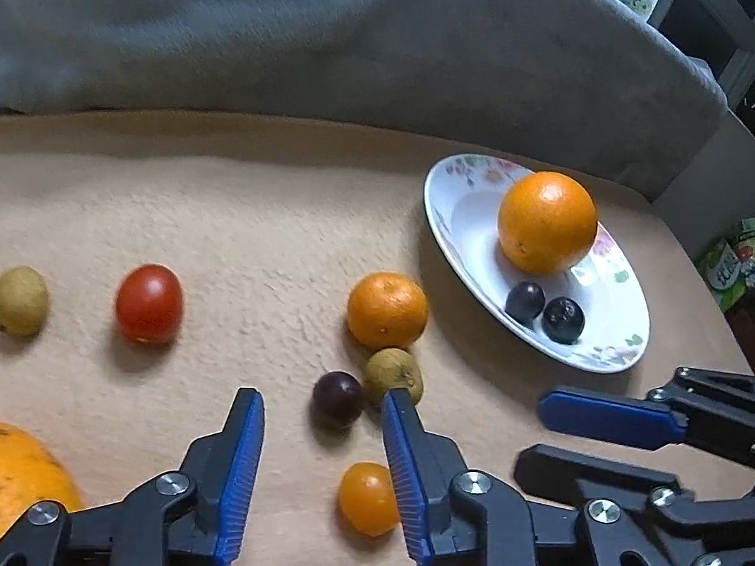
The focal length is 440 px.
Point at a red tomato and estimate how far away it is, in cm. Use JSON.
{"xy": [147, 304], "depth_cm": 16.0}
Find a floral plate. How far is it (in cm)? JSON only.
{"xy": [465, 188], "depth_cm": 27.9}
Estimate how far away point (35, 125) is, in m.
0.217
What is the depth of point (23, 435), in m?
0.109
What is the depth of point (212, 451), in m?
0.089
